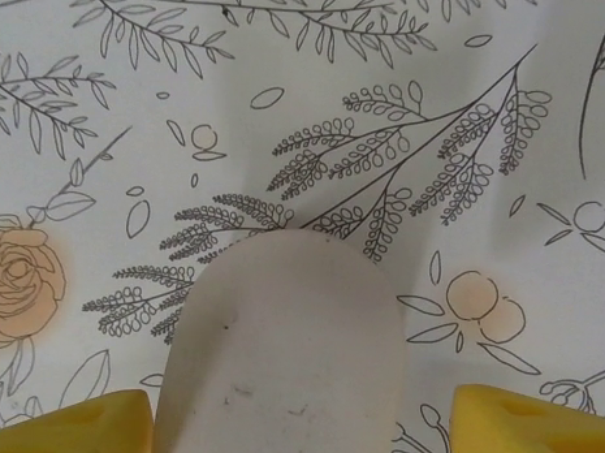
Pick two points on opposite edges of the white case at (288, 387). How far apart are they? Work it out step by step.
Real span ≈ 4.0 cm
Edge pixels: (166, 370), (399, 404)
Span in pixels = sqrt((399 - 166)^2 + (404 - 370)^2) = 235 px
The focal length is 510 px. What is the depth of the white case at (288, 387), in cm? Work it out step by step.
Distance = focal length * real span / span in pixels = 510 * 4.0 / 235 = 8.7 cm
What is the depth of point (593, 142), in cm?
10.5
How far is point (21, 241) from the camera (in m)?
0.117
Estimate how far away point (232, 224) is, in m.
0.112
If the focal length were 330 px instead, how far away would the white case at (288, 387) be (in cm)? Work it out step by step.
Distance = focal length * real span / span in pixels = 330 * 4.0 / 235 = 5.6 cm
